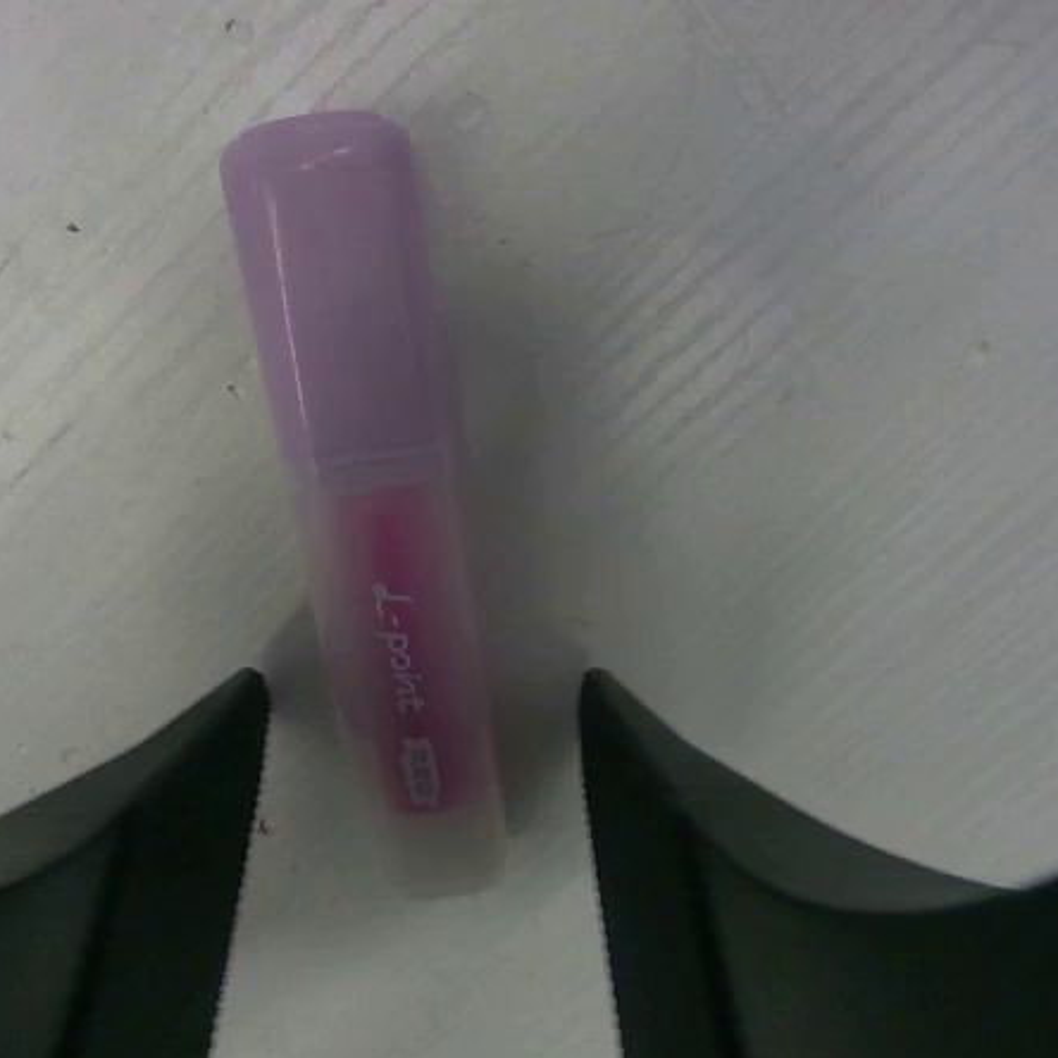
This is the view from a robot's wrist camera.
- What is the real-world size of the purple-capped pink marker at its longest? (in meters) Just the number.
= 0.120
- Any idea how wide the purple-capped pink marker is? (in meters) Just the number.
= 0.023
